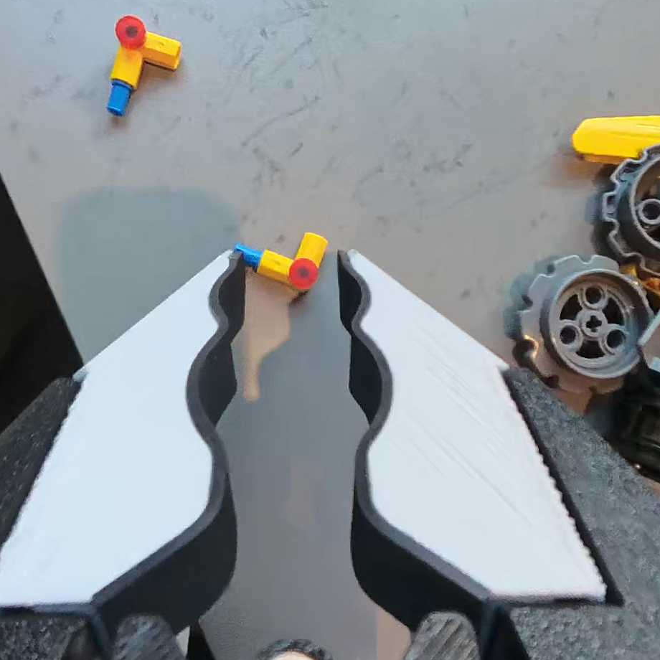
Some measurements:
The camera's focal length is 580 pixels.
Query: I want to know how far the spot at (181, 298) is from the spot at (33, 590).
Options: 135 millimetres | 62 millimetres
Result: 62 millimetres
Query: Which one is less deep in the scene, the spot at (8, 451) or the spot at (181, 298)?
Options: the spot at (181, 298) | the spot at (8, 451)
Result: the spot at (8, 451)
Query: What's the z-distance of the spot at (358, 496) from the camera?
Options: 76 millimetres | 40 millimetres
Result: 76 millimetres
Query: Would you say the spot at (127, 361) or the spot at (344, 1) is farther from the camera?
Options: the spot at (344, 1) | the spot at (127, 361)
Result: the spot at (344, 1)
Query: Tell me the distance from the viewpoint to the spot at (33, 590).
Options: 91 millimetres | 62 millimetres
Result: 62 millimetres
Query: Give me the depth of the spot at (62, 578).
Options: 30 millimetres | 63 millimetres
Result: 63 millimetres
